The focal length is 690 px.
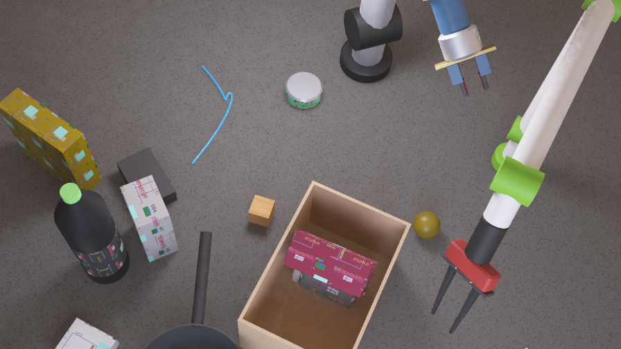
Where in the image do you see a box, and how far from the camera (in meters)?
(150, 217), 1.247 meters

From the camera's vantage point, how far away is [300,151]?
1525mm

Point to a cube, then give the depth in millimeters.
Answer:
[261,210], 1402 millimeters

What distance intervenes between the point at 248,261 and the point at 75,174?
0.382m

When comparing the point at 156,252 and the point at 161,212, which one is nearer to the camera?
the point at 161,212

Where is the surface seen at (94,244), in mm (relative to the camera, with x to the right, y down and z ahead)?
(-372, 121, 1192)

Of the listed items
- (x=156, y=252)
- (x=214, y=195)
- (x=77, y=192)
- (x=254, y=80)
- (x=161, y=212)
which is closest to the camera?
(x=77, y=192)

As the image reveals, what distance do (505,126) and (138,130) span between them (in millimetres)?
833

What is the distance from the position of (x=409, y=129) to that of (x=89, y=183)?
0.707 meters

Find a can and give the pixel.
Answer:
(303,90)

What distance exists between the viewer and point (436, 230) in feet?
4.617

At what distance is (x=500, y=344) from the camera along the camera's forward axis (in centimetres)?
134.3

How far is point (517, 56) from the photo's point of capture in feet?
5.563

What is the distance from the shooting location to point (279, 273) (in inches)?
53.12

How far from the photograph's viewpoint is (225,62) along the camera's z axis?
1.631 meters

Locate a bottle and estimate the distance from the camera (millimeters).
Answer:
(91, 234), 1158 millimeters

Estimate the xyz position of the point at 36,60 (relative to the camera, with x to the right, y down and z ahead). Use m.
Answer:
(-0.635, -0.264, 1.601)

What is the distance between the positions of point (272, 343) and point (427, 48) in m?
0.861

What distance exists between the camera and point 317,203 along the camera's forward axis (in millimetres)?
1356

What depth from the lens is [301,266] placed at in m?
1.212

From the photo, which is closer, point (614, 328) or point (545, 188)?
point (614, 328)
